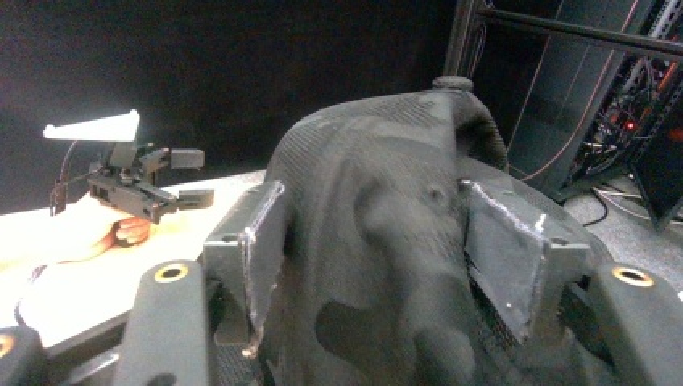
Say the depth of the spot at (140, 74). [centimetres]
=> 100.3
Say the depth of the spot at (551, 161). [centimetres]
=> 135.6
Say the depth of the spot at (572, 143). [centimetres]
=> 127.8
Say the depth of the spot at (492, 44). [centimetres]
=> 134.8
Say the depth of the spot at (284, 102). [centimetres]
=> 127.1
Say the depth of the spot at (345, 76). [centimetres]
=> 131.9
